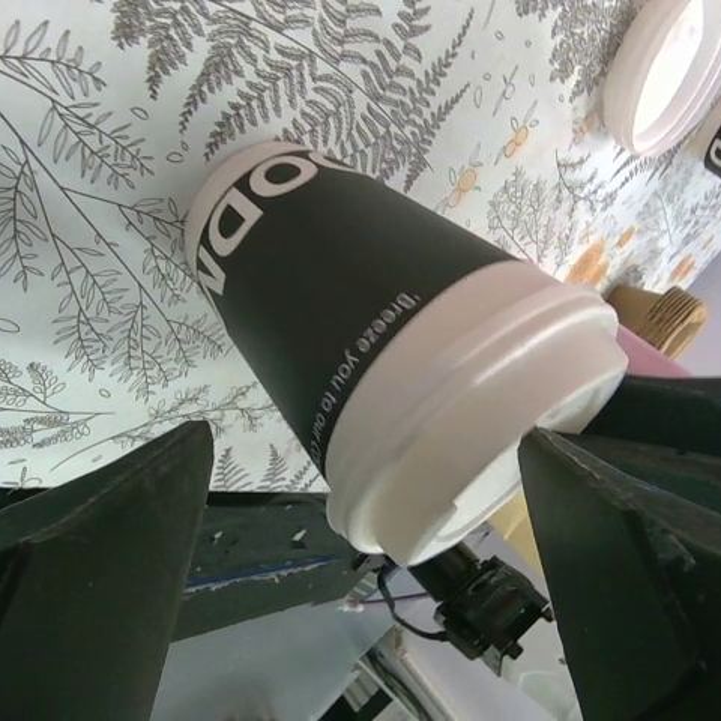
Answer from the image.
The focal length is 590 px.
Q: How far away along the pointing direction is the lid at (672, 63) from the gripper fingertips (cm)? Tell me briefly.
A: 24.8 cm from the fingertips.
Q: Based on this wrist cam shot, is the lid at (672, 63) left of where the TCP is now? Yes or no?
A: No.
